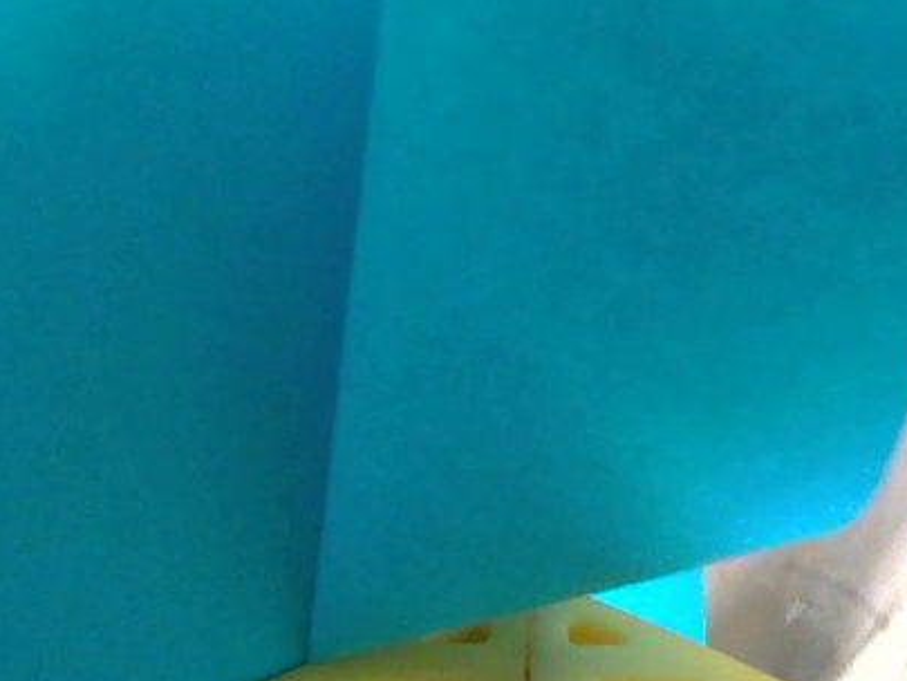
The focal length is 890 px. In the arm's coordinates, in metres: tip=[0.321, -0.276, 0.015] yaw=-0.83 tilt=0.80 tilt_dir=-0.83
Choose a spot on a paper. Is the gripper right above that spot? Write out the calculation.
Paper: at (265, 216)
Where the gripper would land: (509, 621)
Error right in the picture ≈ -0.023 m
Error up in the picture ≈ 0.052 m
Picture right, in the arm's axes = (cos(yaw), sin(yaw)) = (cos(-0.83), sin(-0.83)) = (0.675, -0.738)
Picture up, in the arm's axes = (-sin(yaw), cos(yaw)) = (0.738, 0.675)
Move = error right · picture right + error up · picture up = -0.023 · (0.675, -0.738) + 0.052 · (0.738, 0.675) = (0.023, 0.052) m
Target = tip + move = (0.321, -0.276) + (0.023, 0.052) = (0.344, -0.224) m
Distance to move = √(0.023² + 0.052²) = 0.057 m
Lined up (within 0.02 m)? 0.057 ≥ 0.02, so no
